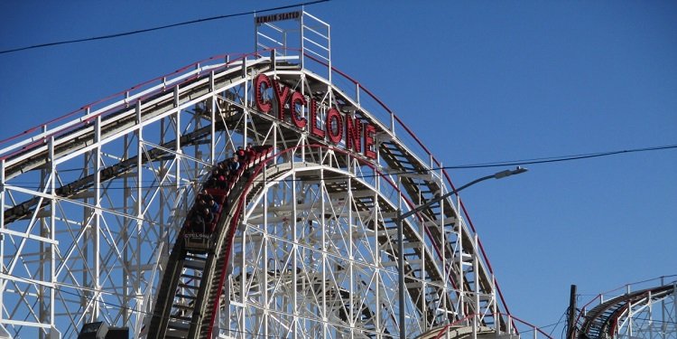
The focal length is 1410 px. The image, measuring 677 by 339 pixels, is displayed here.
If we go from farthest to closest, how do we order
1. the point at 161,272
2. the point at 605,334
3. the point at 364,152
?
the point at 605,334, the point at 364,152, the point at 161,272

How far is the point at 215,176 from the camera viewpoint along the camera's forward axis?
4519 cm

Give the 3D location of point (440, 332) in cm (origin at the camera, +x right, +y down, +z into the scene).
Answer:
(376, 601, 5231)

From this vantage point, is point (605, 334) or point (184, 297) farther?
point (605, 334)

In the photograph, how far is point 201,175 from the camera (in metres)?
46.7

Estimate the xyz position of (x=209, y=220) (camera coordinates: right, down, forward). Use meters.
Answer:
(-3.96, 1.56, 43.53)

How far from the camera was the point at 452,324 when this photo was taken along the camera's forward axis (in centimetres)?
5206

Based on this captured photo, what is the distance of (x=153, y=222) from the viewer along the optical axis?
43.0 meters

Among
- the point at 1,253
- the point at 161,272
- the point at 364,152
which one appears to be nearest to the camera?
the point at 1,253

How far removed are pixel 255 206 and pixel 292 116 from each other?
4411 millimetres

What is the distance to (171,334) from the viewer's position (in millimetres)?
41812

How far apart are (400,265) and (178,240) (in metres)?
10.8

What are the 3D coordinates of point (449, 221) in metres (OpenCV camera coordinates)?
(4.84, 2.28, 61.44)

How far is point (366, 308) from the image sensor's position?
66.6m

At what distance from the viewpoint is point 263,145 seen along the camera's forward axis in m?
49.6

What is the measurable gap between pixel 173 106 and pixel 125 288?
6.08 metres

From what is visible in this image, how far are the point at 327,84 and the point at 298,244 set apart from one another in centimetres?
736

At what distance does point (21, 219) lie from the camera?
142 feet

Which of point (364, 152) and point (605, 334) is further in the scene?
point (605, 334)

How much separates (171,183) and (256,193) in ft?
9.78

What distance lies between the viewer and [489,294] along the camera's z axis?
61.5 meters

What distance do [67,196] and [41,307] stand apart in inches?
174
